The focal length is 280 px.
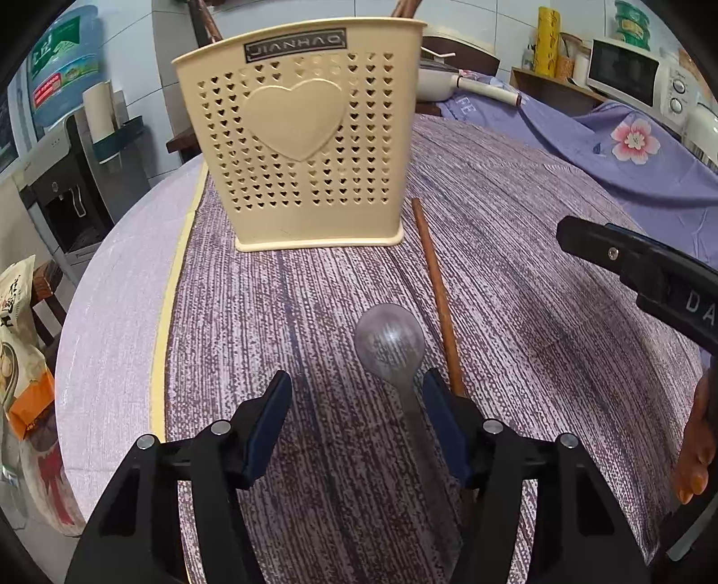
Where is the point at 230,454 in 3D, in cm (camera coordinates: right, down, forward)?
(-3.7, 4.4, 6.5)

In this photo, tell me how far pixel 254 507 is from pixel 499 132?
66.5 centimetres

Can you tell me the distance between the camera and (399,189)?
167 millimetres

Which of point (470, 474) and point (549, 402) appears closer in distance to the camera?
point (470, 474)

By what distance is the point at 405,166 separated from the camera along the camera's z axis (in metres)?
0.154

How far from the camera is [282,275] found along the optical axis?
0.600 ft

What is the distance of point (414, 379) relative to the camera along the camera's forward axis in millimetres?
134

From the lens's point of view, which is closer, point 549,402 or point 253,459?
point 253,459

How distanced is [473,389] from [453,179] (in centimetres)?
23.6

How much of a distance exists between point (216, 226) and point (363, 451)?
0.733ft

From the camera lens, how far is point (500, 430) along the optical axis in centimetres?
7.0

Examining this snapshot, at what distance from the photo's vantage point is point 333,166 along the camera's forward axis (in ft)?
0.497

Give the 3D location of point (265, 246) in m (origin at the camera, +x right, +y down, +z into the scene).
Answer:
(-0.070, -0.042, 0.198)

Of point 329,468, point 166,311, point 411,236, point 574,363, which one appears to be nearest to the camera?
point 329,468

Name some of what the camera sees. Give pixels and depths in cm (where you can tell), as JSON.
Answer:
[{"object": "cream perforated utensil holder", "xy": [296, 148], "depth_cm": 13.9}, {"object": "snack bag", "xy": [18, 341]}, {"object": "metal spoon", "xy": [390, 346], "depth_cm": 13.4}, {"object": "brown wooden chopstick", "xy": [437, 292], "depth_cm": 16.7}]

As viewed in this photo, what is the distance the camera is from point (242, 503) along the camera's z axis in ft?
0.307

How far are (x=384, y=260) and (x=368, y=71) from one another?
123 millimetres

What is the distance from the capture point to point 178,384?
131 millimetres
